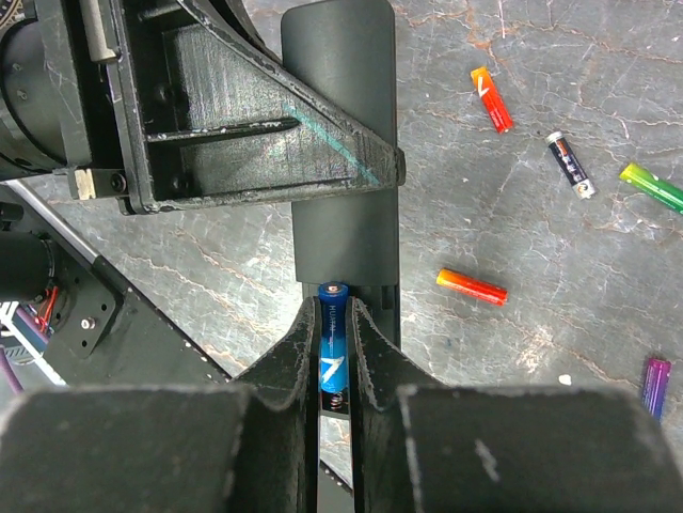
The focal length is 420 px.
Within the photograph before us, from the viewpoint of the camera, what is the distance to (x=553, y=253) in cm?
25.1

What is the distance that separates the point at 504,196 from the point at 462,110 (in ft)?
0.204

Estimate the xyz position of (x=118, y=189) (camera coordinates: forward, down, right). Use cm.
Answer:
(13.6, -2.2, -7.2)

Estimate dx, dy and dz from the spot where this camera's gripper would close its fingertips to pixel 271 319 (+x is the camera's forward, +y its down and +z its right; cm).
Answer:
(16.5, 2.8, -4.9)

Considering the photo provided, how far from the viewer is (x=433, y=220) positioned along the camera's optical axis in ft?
0.902

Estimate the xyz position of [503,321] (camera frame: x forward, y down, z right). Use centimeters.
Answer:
(26.0, 4.0, 10.2)

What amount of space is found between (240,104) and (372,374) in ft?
0.327

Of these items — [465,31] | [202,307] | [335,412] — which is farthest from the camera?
[202,307]

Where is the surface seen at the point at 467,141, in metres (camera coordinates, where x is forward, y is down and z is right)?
(0.268, -0.074, 0.083)

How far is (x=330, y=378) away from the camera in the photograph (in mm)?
155

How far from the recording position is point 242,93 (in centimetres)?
13.6

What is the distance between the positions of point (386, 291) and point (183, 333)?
24.7cm

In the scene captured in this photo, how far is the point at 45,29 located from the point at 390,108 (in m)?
0.110

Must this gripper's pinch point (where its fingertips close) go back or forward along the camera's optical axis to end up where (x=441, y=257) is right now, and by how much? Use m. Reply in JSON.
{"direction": "forward", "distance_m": 0.124}

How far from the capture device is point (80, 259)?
1.225ft

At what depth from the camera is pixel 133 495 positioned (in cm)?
2.9

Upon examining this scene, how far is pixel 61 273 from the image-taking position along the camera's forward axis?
0.373m

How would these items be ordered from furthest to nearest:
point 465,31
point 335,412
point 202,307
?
point 202,307
point 465,31
point 335,412

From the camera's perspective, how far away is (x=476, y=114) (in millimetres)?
267

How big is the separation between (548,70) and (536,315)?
0.150 metres

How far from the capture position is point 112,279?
367 millimetres

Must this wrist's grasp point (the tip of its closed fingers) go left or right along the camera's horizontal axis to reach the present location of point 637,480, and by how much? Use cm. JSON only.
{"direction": "right", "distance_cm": 2.4}

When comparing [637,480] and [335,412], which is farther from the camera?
[335,412]

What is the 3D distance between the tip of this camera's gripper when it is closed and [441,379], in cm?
15.3

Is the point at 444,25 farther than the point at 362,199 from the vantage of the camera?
Yes

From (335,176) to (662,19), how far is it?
0.235 metres

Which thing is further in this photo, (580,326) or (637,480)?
(580,326)
